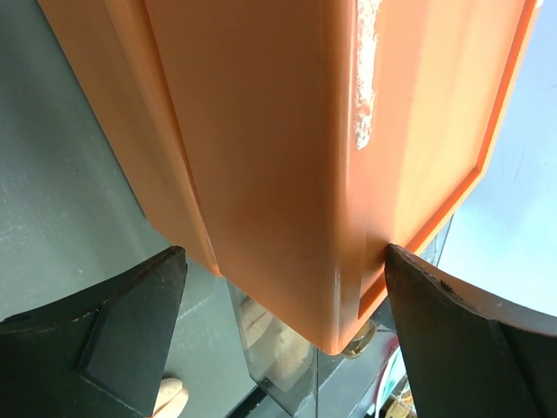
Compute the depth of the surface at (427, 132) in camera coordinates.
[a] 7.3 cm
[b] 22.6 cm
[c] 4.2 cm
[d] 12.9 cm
[d] 12.9 cm

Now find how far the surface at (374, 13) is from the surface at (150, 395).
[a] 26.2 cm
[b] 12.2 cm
[b] 12.2 cm

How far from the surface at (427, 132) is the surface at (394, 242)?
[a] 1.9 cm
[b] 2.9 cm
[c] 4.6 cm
[c] 4.6 cm

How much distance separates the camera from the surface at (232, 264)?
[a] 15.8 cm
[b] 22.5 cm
[a] 15.8 cm

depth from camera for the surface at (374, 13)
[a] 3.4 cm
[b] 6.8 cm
[b] 6.8 cm

